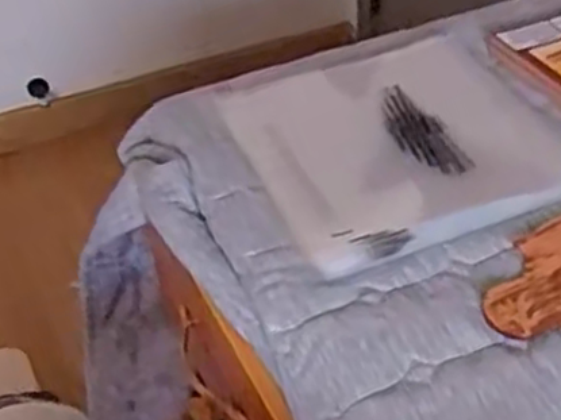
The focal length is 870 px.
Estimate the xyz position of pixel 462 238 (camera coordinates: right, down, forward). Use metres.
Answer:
(0.122, 0.019, 0.573)

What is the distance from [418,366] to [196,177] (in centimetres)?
22.6

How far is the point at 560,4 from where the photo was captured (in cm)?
78.0

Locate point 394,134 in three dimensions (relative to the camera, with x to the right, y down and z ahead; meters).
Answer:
(0.084, -0.056, 0.635)

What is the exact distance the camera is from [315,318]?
529 millimetres

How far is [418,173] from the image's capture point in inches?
23.95

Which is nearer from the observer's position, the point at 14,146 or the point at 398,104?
the point at 398,104

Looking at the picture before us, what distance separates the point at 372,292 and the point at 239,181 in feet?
0.443

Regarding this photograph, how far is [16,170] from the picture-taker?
1.611 m

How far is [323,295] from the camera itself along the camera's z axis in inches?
21.36

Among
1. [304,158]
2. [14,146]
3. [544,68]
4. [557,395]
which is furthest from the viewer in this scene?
[14,146]

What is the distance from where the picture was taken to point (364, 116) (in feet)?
2.149

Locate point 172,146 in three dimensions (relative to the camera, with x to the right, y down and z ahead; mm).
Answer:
(-80, -48, 666)

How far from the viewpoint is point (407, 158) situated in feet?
2.030

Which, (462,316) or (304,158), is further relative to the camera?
(304,158)

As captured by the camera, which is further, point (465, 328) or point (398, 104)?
point (398, 104)

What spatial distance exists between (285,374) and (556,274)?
18.0 centimetres

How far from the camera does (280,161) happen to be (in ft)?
2.030

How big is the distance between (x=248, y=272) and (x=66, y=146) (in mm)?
1171

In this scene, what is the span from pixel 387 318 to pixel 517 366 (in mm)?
82

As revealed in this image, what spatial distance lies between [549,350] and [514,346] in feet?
0.067

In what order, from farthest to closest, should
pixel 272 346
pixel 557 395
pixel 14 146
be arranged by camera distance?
1. pixel 14 146
2. pixel 272 346
3. pixel 557 395

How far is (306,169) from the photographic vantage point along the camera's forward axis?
2.005 ft
